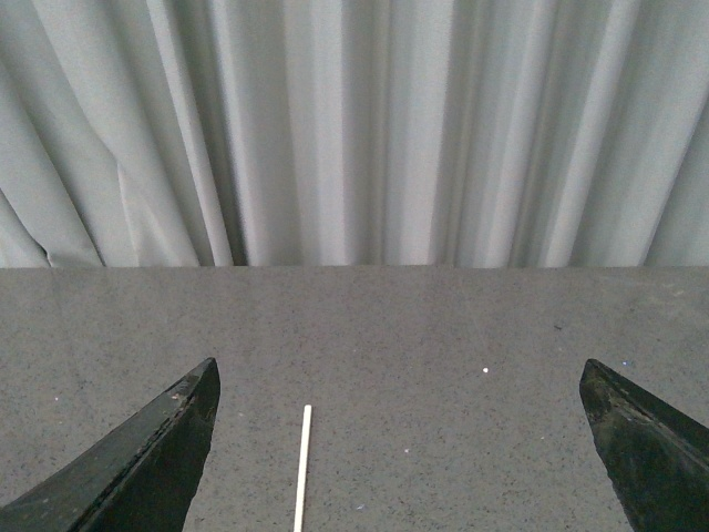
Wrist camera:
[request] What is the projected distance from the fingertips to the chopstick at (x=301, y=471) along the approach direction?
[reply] 17.0 centimetres.
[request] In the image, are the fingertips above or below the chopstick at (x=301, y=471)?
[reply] Above.
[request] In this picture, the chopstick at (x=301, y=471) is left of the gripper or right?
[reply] Left.
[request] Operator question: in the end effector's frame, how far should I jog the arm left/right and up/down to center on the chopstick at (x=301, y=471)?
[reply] 5.5 centimetres to the left; 27.6 centimetres down.
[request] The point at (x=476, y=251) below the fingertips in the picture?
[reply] No.
